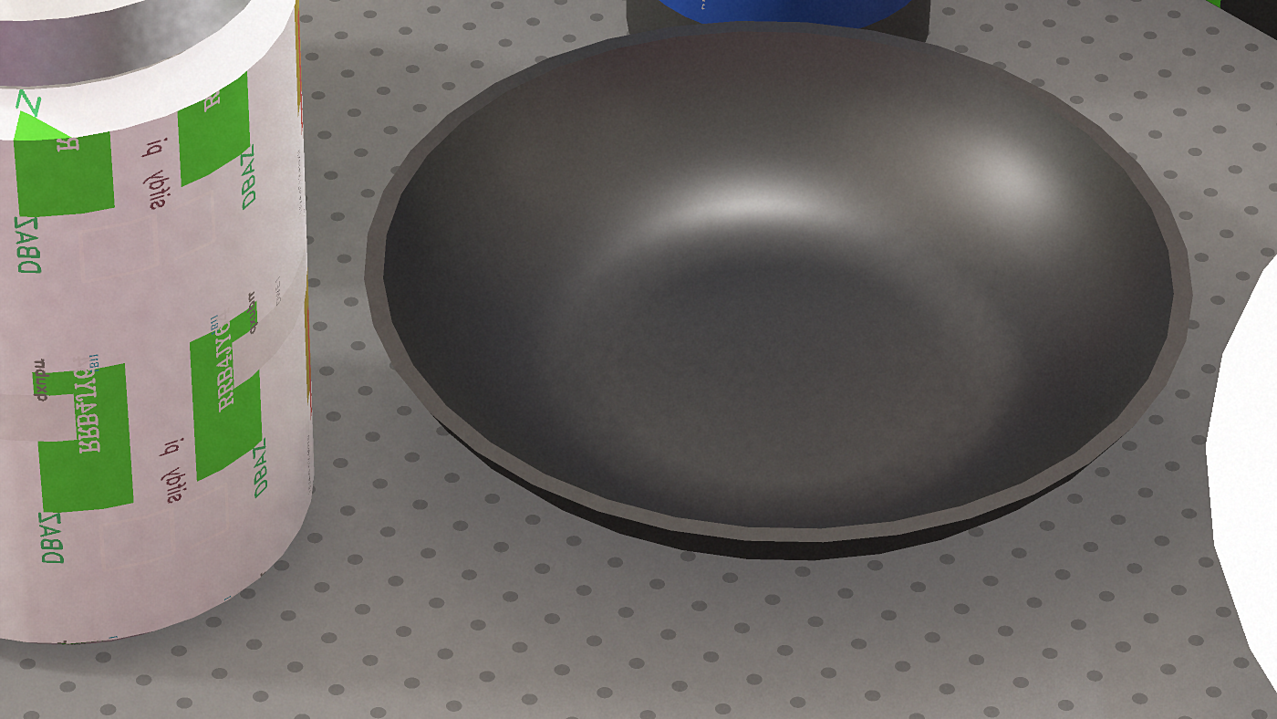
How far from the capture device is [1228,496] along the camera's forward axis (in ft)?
2.375

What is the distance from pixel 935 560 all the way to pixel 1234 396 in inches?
2.08

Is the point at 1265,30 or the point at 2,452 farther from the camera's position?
the point at 1265,30

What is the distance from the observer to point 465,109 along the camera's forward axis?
0.785m

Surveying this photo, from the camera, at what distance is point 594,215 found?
0.794 m

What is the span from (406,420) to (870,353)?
76mm

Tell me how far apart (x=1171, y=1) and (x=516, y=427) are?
0.173m

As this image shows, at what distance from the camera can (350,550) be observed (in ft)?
2.434

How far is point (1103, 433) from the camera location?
72.6 centimetres

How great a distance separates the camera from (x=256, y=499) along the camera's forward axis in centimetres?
71.8

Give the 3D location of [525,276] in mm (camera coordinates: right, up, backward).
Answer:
(-18, 13, -782)

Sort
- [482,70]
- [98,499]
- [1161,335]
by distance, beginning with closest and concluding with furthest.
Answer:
1. [98,499]
2. [1161,335]
3. [482,70]

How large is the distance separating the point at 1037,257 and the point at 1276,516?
78 mm

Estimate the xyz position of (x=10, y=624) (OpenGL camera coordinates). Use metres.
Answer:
(-0.093, -0.039, -0.714)

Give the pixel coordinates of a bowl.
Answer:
(777,287)

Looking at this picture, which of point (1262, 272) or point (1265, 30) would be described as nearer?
point (1262, 272)

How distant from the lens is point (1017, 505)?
2.356 ft

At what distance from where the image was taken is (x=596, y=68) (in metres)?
0.798
